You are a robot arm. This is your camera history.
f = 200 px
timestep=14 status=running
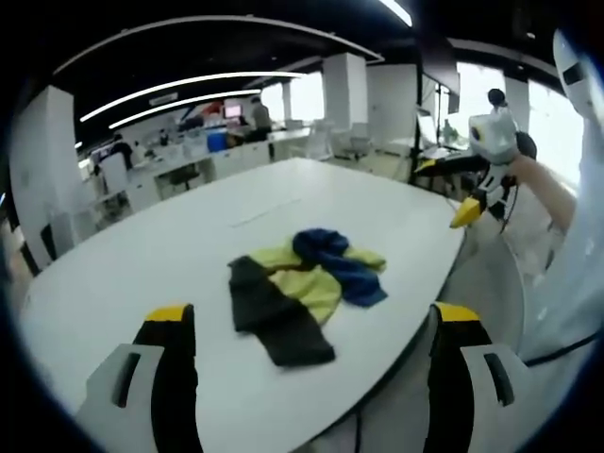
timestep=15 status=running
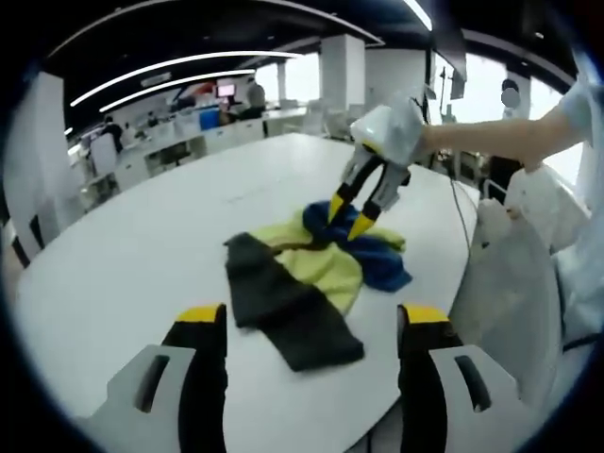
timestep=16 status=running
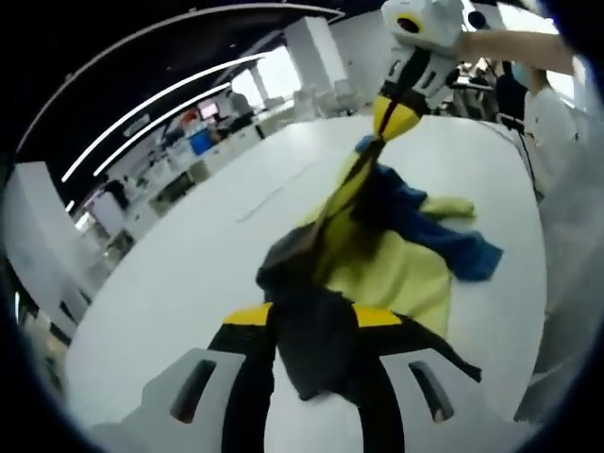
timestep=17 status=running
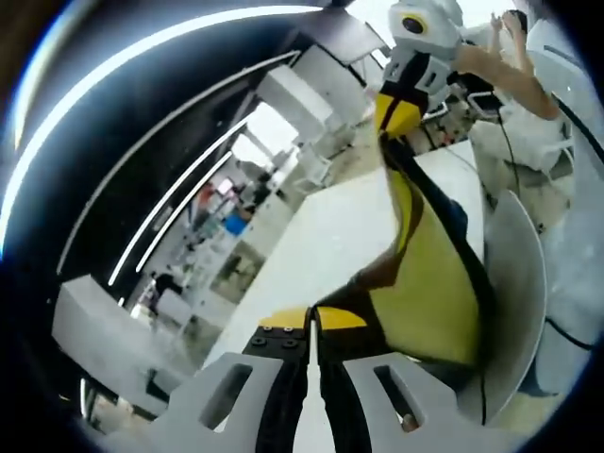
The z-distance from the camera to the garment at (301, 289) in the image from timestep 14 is 37 cm.
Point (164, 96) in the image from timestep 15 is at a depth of 383 cm.
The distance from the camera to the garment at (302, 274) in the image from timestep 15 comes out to 32 cm.
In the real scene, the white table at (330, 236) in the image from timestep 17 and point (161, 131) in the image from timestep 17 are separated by 305 cm, point to point.
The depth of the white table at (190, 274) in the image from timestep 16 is 37 cm.
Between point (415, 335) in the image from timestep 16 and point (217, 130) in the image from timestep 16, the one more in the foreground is point (415, 335) in the image from timestep 16.
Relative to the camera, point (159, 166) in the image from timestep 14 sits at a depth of 186 cm.
